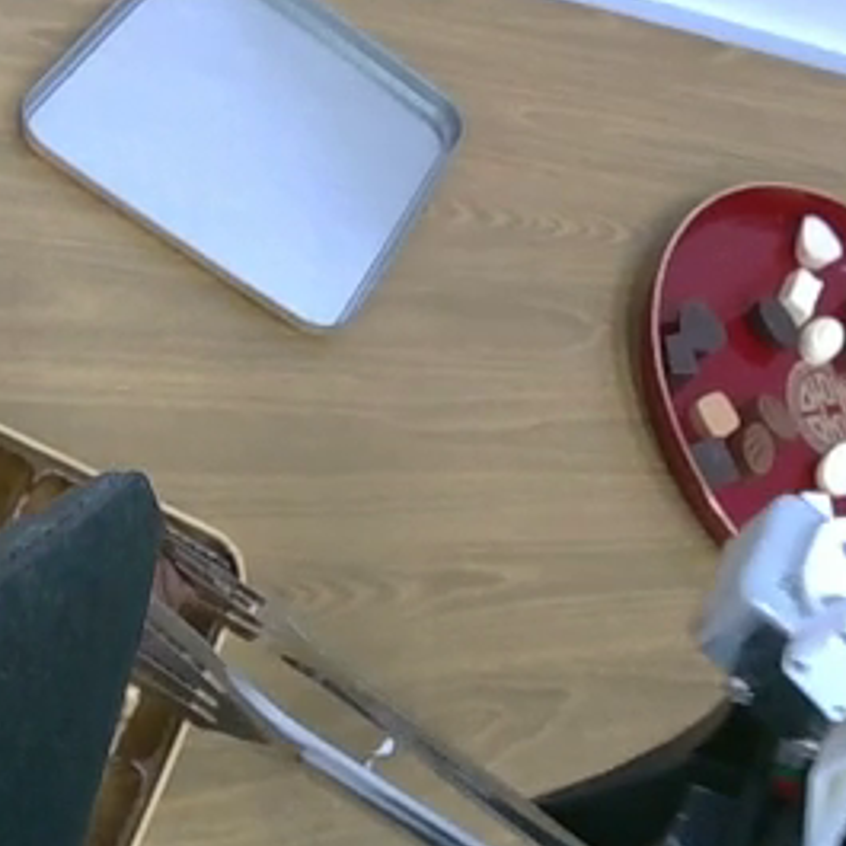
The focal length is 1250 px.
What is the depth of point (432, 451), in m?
0.620
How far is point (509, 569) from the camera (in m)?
0.612
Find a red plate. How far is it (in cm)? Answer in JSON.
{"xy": [726, 256], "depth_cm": 78.5}
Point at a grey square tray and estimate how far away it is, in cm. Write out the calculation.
Pixel: (225, 110)
Endpoints: (100, 21), (407, 228)
Apparent size = sqrt((407 - 100)**2 + (228 - 21)**2) = 370 px
Actual size ~ 18.7 cm
Depth = focal length * actual size / apparent size = 1250 * 18.7 / 370 = 63.2 cm
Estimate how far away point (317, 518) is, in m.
0.572
